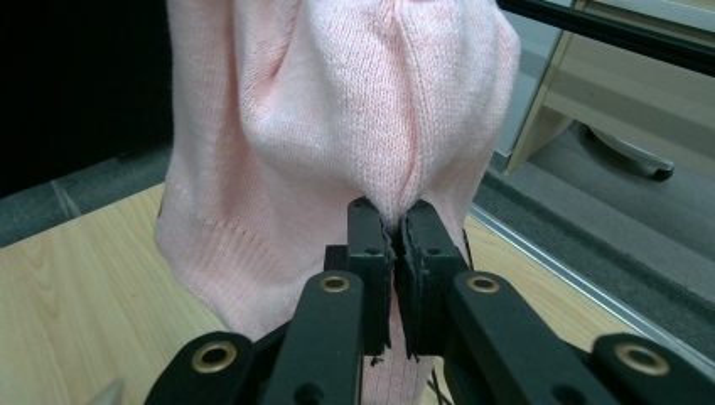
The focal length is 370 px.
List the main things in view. Knitted garment, black gripper, wooden surface, grey floor
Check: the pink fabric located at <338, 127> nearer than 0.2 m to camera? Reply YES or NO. YES
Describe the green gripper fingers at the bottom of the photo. They're black, not green, with brass-coloured rings
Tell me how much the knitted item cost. Can't tell its price from the photo
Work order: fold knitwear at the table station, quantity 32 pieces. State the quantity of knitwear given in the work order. The work order gives a quantity of 32 pieces.
